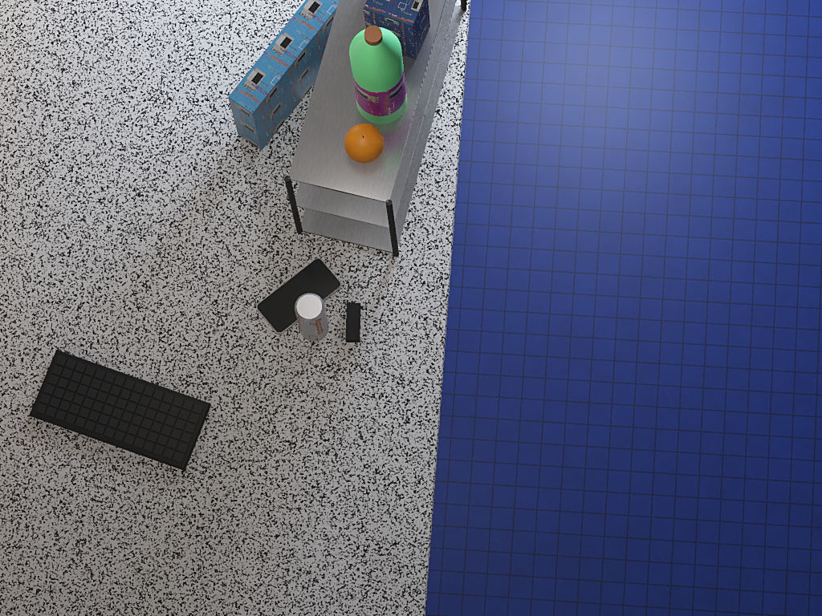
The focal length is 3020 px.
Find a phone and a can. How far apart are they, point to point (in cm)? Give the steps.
Phone: pixel (294, 288), depth ≈ 549.2 cm
Can: pixel (311, 317), depth ≈ 534.3 cm
Offset across the image ≈ 6.4 cm
Depth offset = 549.2 - 534.3 = 14.9 cm
Distance = √(offset across the image² + depth offset²) = √(6.4² + 14.9²) = 16.2 cm
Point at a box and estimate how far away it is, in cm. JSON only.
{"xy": [400, 21], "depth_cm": 516.0}
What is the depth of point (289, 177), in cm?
525.4
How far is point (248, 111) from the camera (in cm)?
539.5
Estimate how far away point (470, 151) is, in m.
6.30
